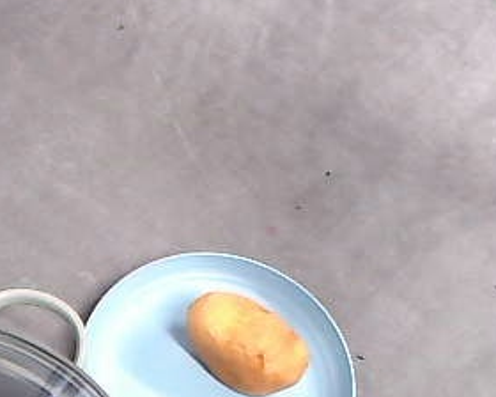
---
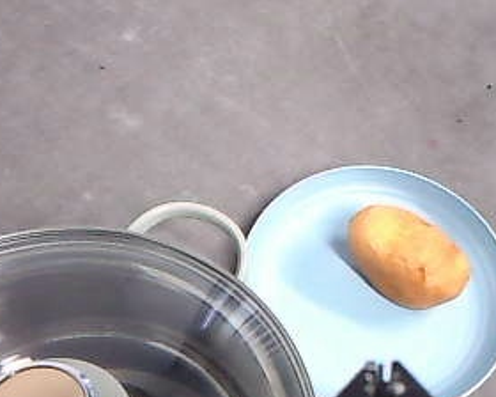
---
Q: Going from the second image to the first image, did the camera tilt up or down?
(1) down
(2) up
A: 2
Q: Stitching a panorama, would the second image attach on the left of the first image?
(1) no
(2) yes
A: 2
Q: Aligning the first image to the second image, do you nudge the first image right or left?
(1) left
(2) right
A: 2
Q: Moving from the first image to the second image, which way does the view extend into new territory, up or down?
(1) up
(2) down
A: 2
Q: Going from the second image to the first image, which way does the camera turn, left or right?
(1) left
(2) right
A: 2
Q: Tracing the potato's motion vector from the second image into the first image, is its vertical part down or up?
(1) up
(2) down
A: 2
